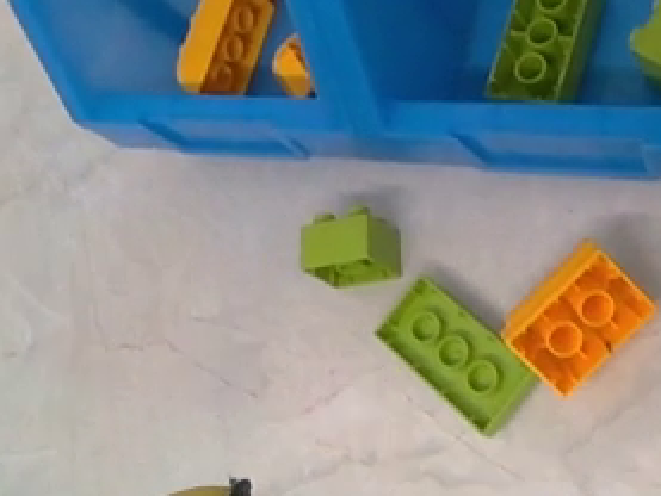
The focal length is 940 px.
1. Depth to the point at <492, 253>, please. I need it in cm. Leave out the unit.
38.1
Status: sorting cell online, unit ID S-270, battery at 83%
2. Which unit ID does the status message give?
S-270
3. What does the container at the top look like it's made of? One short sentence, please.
It seems to be made of plastic.
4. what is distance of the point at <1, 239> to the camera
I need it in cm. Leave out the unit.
52.5
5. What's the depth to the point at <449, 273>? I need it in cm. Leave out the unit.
38.8
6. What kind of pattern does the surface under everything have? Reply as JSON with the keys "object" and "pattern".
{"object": "tabletop", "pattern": "marble-like with faint veins"}
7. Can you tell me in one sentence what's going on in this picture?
Green and orange toy bricks lie on a pale surface in front of a divided blue bin that holds more bricks of the same colours.
